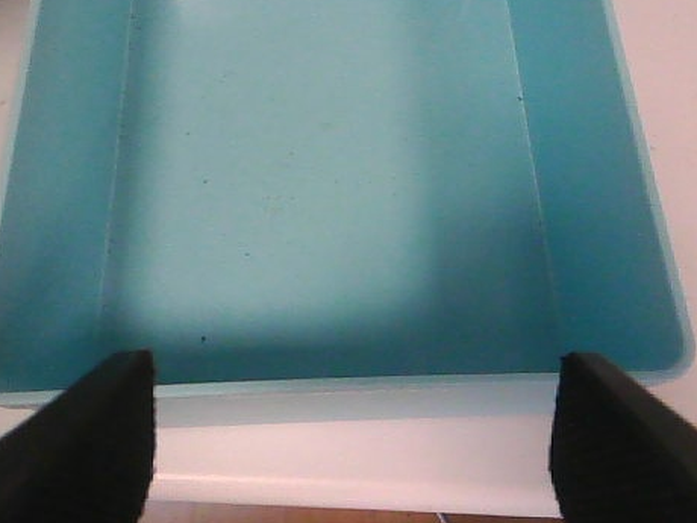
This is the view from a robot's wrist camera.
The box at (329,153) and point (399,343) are 4.2 inches apart.
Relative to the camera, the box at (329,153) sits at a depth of 15.1 inches.
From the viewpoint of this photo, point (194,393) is 9.6 inches away.
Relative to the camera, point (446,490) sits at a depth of 13.1 inches.
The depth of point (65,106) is 12.7 inches.
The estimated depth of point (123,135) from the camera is 15.2 inches.
